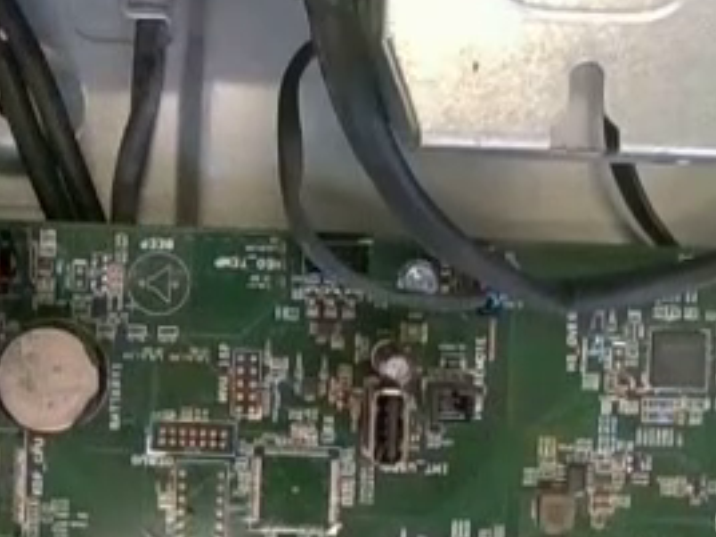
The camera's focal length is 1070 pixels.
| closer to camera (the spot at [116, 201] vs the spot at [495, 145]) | The spot at [495, 145]. |
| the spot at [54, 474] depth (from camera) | 204 mm. |
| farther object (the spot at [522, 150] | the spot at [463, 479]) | The spot at [463, 479]. |
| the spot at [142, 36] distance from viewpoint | 218 mm. |
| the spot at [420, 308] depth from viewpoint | 209 mm. |
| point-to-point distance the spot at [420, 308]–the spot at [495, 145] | 85 mm. |
